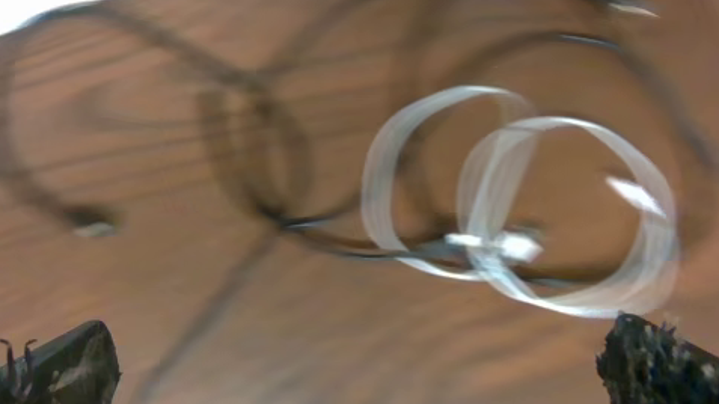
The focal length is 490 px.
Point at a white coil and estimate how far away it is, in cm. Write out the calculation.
Location: (632, 291)
Edges: (460, 182), (677, 249)
Size in the image = sqrt((677 - 460)^2 + (249 - 182)^2) = 227 px
Actual size ≈ 15.1 cm
Depth = focal length * actual size / size in the image = 490 * 15.1 / 227 = 32.6 cm
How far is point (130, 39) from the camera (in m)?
0.368
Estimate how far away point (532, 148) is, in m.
0.339
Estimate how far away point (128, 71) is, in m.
0.365
